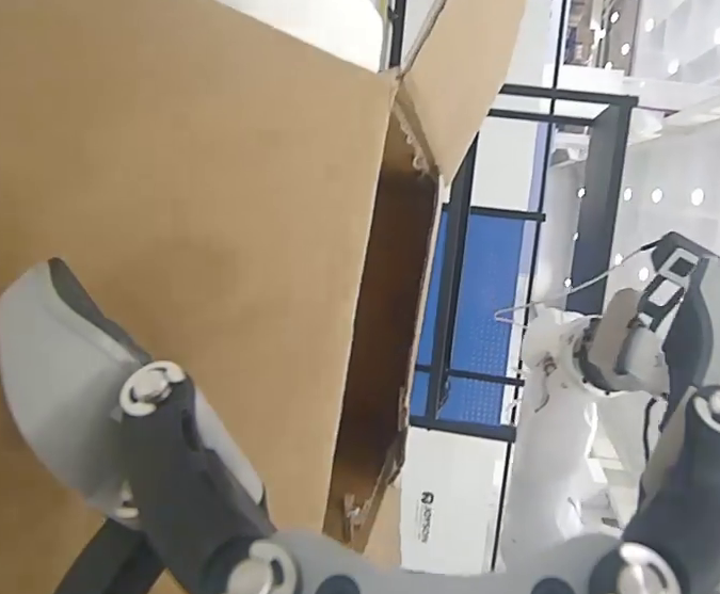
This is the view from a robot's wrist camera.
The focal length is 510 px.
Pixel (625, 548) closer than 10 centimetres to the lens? yes
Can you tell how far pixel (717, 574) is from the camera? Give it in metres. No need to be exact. 0.06 metres
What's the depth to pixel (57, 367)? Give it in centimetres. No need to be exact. 9 centimetres
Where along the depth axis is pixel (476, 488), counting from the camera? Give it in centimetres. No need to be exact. 358 centimetres
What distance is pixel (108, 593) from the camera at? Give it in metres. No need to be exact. 0.09 metres
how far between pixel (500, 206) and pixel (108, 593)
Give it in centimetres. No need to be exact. 327 centimetres
